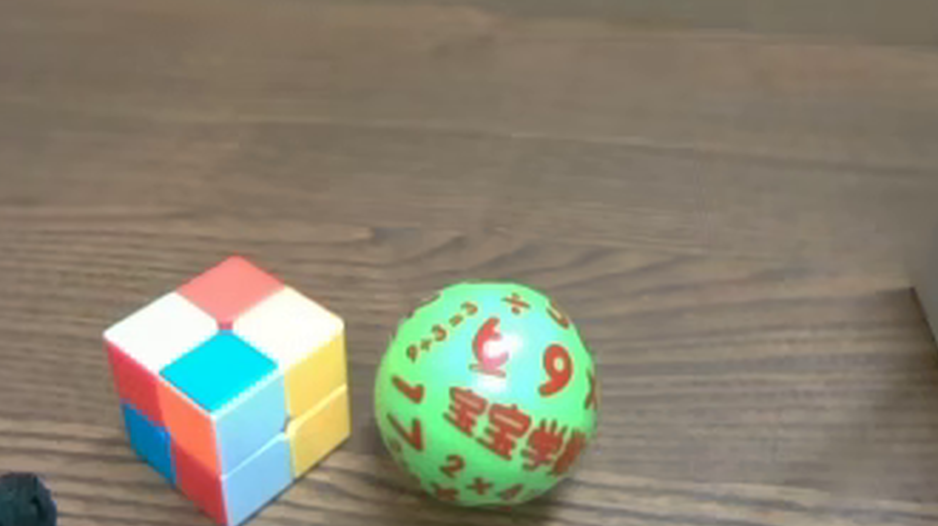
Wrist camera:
The estimated width of the multicoloured cube is 7.0 centimeters.
The estimated depth of the multicoloured cube from the camera is 26.1 centimeters.
